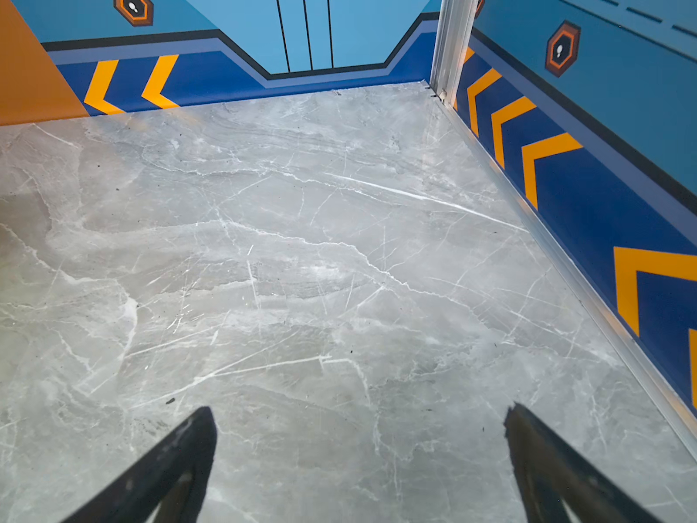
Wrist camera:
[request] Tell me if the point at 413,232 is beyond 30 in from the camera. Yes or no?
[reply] no
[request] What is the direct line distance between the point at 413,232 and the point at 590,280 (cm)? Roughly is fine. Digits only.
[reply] 20
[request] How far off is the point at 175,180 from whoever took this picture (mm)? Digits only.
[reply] 351
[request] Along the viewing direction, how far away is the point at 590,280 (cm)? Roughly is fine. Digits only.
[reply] 31
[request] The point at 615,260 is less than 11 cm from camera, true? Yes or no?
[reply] no
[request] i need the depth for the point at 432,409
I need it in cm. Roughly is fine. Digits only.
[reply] 20
